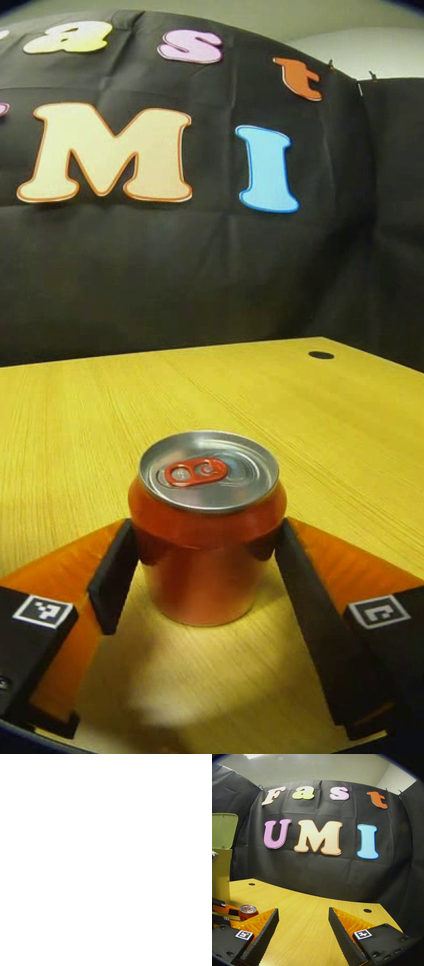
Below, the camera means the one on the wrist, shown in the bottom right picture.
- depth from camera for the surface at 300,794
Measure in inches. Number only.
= 32.8
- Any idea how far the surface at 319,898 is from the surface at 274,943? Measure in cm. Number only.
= 48.0
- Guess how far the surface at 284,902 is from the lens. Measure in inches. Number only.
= 19.1
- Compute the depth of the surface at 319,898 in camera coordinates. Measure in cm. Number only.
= 63.8
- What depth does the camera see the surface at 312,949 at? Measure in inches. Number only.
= 7.0
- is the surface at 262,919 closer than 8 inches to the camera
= Yes.
